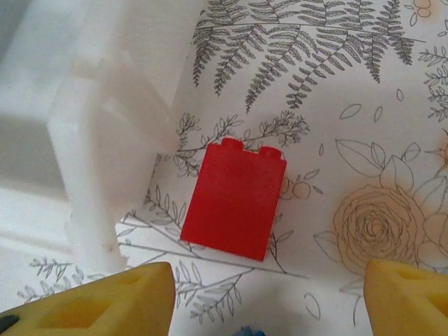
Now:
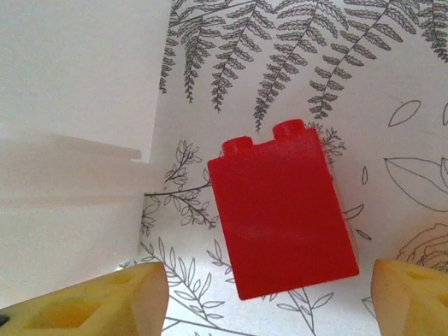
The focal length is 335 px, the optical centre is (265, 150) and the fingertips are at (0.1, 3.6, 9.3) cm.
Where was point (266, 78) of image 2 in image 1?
[257, 76]
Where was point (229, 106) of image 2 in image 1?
[227, 92]
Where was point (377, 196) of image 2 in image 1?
[328, 164]
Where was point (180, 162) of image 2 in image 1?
[183, 128]
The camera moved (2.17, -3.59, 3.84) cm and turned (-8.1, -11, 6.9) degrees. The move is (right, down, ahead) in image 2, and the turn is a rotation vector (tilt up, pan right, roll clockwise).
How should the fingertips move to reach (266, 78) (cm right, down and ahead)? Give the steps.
In image 1: (257, 76)
Lens distortion: small
Without the rotation = (257, 76) rotated by (8.1, 11, -6.9) degrees = (310, 21)
Parallax in y = 21 - 78 = -57 px
Pixels from centre = 21 - 150 = -129 px
Depth = (focal length * move down - pixels from centre * move ahead) / parallax = (335 * (-3.59) - (-129) * 3.84) / (-57) = (-1202.65 - (-495.36)) / (-57) = -707.29 / (-57) = 12.4 cm
Right of the camera = (x - centre x) * depth / focal length = (266 - 265) * 12.4 / 335 = 0.0 cm
Down from the camera = (y - centre y) * depth / focal length = (78 - 150) * 12.4 / 335 = -2.7 cm
From the fingertips = (right, down, depth) - fingertips = (0.0, -2.7, 12.4) - (0.1, 3.6, 9.3) = (-0.1, -6.3, 3.1) cm
Between the fingers? no
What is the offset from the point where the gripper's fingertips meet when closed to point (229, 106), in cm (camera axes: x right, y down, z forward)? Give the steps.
In image 1: (227, 92)
Lens distortion: small
Without the rotation = (227, 92) rotated by (8.1, 11, -6.9) degrees = (281, 43)
Parallax in y = 43 - 106 = -63 px
Pixels from centre = 43 - 150 = -107 px
Depth = (focal length * move down - pixels from centre * move ahead) / parallax = (335 * (-3.59) - (-107) * 3.84) / (-63) = (-1202.65 - (-410.88)) / (-63) = -791.77 / (-63) = 12.6 cm
Right of the camera = (x - centre x) * depth / focal length = (229 - 265) * 12.6 / 335 = -1.4 cm
Down from the camera = (y - centre y) * depth / focal length = (106 - 150) * 12.6 / 335 = -1.7 cm
From the fingertips = (right, down, depth) - fingertips = (-1.4, -1.7, 12.6) - (0.1, 3.6, 9.3) = (-1.5, -5.3, 3.3) cm
Between the fingers? no
